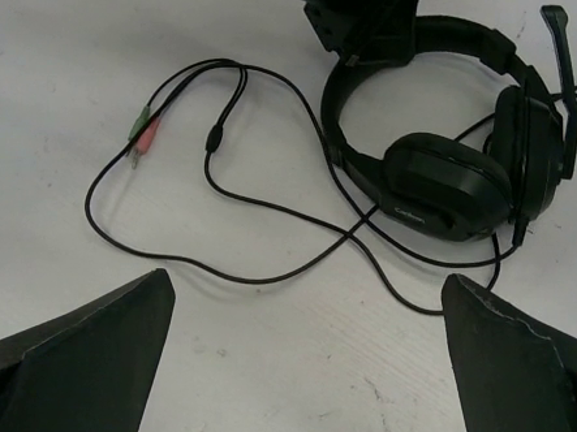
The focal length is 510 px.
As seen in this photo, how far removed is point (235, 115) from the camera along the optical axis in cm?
41.7

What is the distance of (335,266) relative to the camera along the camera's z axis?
0.360m

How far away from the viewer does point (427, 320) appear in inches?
13.37

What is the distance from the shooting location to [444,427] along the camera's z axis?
1.024 ft

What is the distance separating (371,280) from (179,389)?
0.485 ft

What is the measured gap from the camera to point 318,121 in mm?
409

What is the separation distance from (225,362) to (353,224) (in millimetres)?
131

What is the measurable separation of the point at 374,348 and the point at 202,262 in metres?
0.135

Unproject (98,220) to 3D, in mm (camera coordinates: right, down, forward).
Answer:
(-140, 4, 390)

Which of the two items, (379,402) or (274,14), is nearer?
(379,402)

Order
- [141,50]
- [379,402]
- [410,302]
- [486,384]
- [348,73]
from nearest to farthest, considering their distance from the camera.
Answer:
[486,384] < [379,402] < [410,302] < [348,73] < [141,50]

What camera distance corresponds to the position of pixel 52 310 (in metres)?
0.365

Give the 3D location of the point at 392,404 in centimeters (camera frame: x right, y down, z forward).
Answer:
(6.7, 12.1, 32.1)

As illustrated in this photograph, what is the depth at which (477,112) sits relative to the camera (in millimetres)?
400

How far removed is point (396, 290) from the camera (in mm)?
348

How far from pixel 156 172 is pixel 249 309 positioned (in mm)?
132

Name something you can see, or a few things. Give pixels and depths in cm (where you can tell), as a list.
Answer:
- boom mic (559, 39)
- thin black cable (237, 198)
- headphones (459, 176): 29.6 cm
